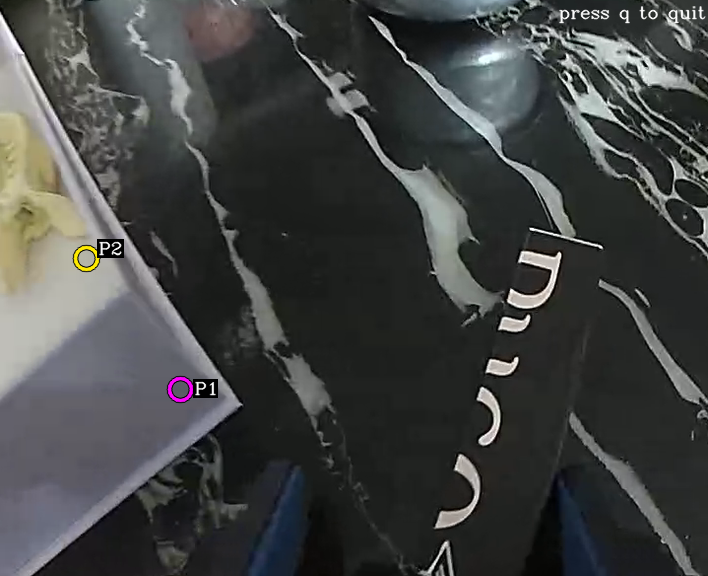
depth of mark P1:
0.128 metres
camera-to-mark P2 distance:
0.174 metres
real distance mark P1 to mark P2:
0.071 metres
